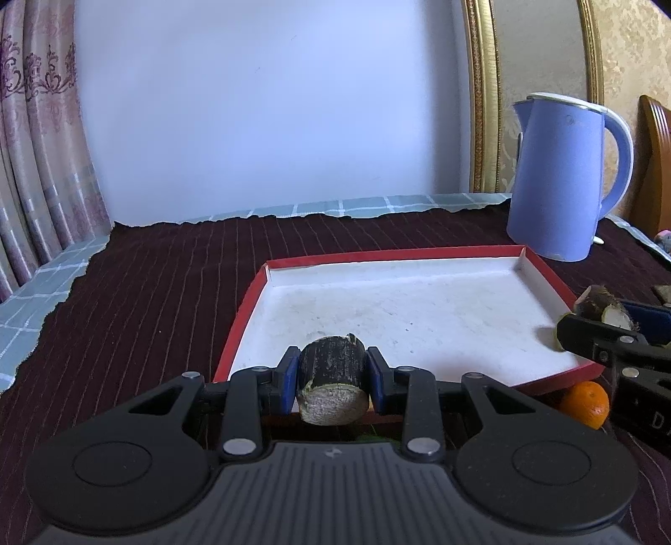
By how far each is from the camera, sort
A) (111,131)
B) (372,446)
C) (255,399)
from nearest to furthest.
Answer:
(372,446)
(255,399)
(111,131)

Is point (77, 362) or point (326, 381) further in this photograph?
point (77, 362)

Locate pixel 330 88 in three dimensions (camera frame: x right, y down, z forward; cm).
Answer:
(-0.6, -49.0, 70.1)

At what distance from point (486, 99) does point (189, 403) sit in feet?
2.53

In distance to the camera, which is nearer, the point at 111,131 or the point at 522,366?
the point at 522,366

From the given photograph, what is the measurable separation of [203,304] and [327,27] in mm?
729

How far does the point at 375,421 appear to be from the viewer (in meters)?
0.19

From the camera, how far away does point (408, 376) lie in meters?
0.10

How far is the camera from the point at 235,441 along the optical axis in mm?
62

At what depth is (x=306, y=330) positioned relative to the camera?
294mm

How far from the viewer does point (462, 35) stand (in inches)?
20.83

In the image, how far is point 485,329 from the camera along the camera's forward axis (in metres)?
0.27

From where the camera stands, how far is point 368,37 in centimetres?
61.5

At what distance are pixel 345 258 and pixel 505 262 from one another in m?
0.20

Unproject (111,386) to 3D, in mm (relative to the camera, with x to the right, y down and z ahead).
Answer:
(-216, 104, 238)

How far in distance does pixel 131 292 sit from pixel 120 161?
0.75 m

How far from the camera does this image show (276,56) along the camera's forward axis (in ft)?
2.16

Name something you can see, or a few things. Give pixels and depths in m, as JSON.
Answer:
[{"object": "red-rimmed tray", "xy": [541, 268], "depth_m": 0.300}, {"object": "orange", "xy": [585, 404], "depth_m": 0.156}, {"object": "short dark cane segment", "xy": [331, 384], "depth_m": 0.116}]
